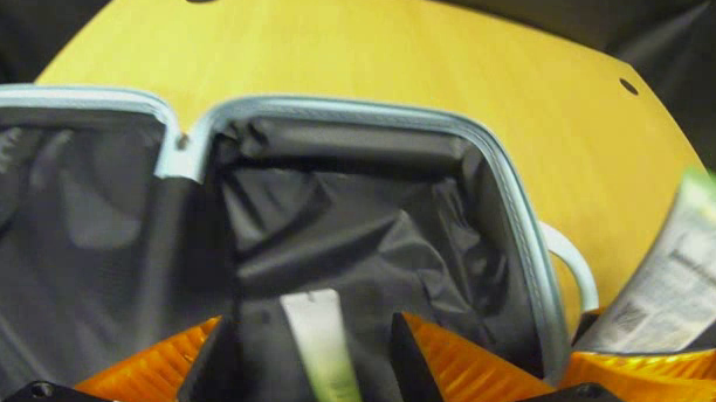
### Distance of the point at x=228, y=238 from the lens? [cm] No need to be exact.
Roughly 24 cm.

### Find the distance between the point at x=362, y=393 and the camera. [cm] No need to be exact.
The point at x=362, y=393 sits about 21 cm away.

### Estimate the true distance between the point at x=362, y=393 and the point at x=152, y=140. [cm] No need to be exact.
Looks like 24 cm.

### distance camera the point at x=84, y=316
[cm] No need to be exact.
The camera is 17 cm from the point at x=84, y=316.

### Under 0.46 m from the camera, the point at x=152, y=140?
Yes.

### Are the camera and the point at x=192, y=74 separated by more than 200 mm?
Yes.

